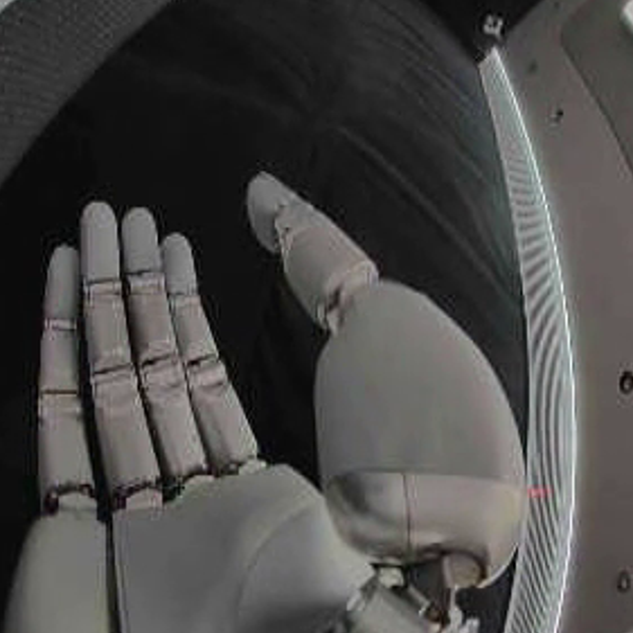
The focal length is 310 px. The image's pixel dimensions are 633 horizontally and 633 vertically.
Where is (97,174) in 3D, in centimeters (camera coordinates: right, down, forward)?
(-43.6, -23.0, 48.2)

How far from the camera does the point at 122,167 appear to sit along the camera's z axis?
1.691ft

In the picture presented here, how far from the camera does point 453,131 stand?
134.7cm

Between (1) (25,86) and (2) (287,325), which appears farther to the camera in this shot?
(2) (287,325)

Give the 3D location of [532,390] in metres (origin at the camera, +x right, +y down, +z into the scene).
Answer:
(1.041, 0.290, 1.263)

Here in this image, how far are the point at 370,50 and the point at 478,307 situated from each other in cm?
95.0

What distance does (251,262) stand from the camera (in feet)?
2.123

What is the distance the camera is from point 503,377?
45.92 inches

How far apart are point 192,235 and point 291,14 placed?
2.673ft

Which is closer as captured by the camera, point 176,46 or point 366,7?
point 176,46

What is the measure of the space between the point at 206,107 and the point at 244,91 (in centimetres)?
12.8

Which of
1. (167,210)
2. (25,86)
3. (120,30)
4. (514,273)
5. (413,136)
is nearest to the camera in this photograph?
(25,86)

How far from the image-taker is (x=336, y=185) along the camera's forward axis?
0.828 m

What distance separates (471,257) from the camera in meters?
1.178

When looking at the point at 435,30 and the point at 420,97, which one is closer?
the point at 420,97

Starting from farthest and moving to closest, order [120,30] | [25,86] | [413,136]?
[413,136]
[120,30]
[25,86]

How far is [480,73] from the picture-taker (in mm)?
1874

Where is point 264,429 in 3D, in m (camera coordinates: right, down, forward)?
(-0.102, 0.185, 0.601)

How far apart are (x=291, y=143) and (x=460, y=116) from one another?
1.218 meters

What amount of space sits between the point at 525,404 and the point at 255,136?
1467 millimetres

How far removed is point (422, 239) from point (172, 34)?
0.924 meters

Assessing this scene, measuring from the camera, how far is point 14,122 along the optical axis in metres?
0.158

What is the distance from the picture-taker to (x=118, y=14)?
0.229 m
